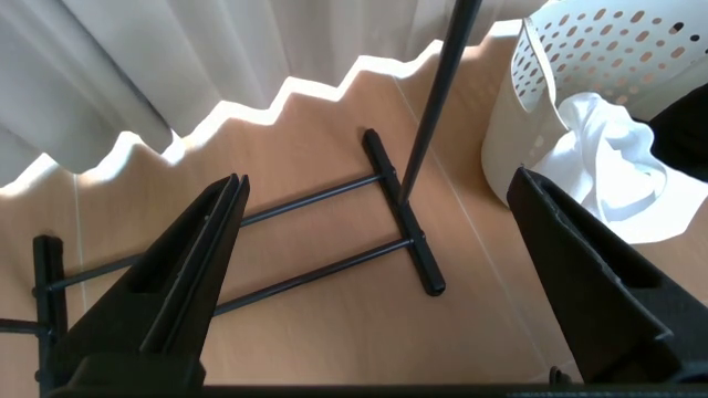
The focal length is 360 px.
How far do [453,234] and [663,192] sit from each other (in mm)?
384

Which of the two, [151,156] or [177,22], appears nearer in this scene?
[177,22]

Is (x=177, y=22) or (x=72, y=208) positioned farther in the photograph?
(x=72, y=208)

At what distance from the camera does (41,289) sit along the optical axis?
0.740 m

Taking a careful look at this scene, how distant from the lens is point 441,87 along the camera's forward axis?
1.408ft

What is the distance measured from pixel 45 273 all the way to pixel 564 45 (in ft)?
3.833

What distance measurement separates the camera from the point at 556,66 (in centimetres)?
78.2

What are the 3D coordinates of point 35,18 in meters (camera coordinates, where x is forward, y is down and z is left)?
(0.538, -0.264, 0.464)

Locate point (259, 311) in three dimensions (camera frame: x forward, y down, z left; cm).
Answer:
(74.7, 23.5, 18.6)

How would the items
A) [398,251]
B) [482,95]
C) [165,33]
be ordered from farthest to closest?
[482,95] > [398,251] > [165,33]

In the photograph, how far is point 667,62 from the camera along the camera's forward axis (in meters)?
0.703

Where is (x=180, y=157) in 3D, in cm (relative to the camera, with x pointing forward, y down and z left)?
(88.0, -9.6, 40.9)

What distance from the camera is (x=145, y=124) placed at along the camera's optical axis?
778 millimetres

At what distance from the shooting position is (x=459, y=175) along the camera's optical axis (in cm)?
86.1

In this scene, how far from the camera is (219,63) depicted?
76.4cm

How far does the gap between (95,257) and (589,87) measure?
116.4 centimetres

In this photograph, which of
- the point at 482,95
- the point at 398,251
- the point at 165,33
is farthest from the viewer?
the point at 482,95

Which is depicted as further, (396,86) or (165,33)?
(396,86)

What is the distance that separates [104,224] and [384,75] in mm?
770

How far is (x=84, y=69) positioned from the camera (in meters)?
0.625

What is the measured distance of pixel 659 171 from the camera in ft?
1.629

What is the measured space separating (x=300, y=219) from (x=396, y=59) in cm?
49.2

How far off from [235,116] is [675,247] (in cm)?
105.5
